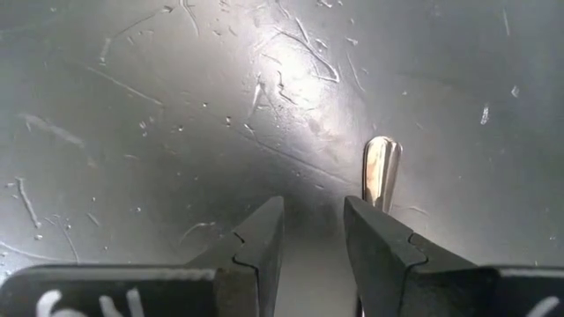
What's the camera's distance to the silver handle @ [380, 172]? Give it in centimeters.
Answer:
12.9 cm
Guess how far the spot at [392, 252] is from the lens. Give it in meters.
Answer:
0.067 m
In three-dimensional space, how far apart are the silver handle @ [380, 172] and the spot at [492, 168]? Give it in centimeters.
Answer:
5.4 cm
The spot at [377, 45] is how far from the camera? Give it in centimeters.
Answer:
13.1 cm
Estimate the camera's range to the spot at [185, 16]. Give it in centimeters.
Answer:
12.7 cm
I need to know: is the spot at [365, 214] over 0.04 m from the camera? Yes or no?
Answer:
yes
